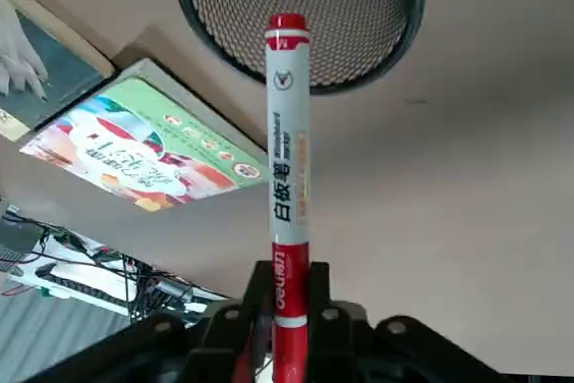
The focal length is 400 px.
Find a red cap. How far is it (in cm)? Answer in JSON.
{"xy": [282, 20], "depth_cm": 11.8}
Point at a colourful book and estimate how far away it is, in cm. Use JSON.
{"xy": [132, 140], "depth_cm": 39.4}
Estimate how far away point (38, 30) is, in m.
0.29
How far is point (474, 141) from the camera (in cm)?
32.5
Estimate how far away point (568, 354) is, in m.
0.81
